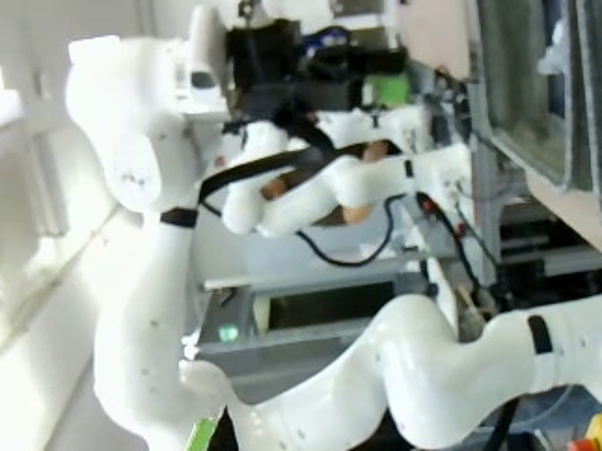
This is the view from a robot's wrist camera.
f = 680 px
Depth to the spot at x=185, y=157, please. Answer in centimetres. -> around 68.7 cm
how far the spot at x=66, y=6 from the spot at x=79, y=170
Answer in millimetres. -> around 1015 mm
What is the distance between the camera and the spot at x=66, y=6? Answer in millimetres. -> around 3863 mm
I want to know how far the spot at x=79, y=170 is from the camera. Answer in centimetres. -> around 379.9 cm
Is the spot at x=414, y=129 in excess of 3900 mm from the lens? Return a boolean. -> false
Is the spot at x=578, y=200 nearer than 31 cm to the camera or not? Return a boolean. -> false
